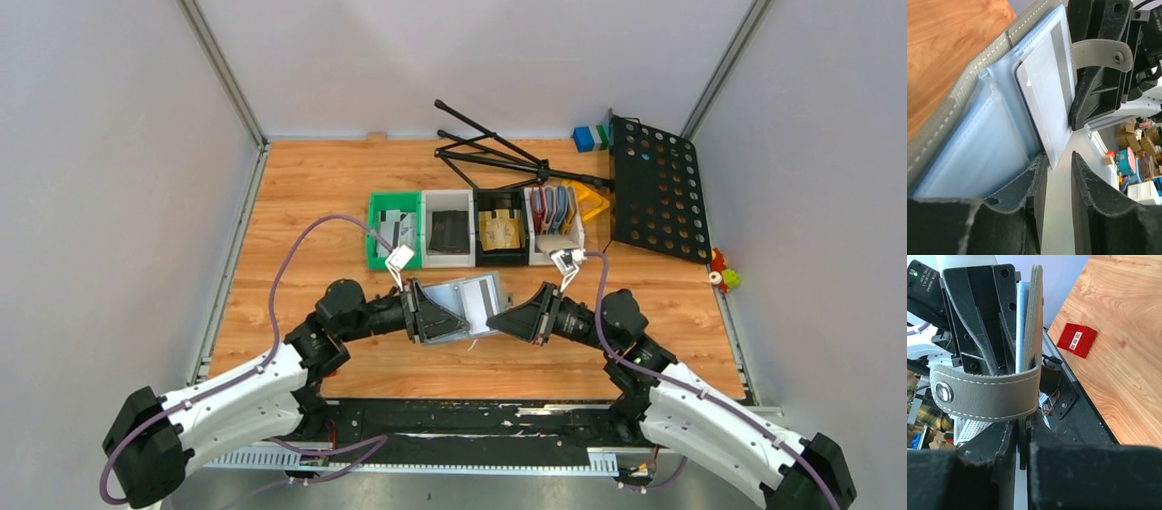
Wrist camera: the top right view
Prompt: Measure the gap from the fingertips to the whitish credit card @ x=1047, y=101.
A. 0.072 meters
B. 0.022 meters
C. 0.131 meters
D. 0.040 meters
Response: D

